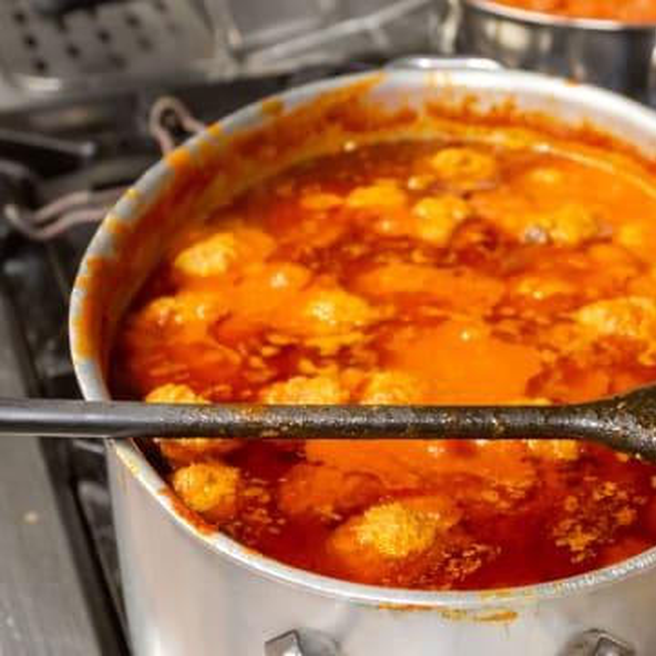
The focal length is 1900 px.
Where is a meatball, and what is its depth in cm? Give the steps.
Position in the image: (390, 536)
Endpoints: (334, 558), (456, 509)
Span in the image = sqrt((456 - 334)^2 + (558 - 509)^2) = 131 px
Real span ≈ 5.2 cm
Depth = focal length * real span / span in the image = 1900 * 5.2 / 131 = 75.4 cm
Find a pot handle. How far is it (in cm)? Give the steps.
Position in the image: (445, 62)
Endpoints: (385, 64), (503, 66)
Span in the image = sqrt((503 - 385)^2 + (66 - 64)^2) = 118 px
Real span ≈ 6.2 cm
Depth = focal length * real span / span in the image = 1900 * 6.2 / 118 = 99.8 cm
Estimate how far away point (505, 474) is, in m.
0.79
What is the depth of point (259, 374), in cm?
83.7
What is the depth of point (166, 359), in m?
0.83
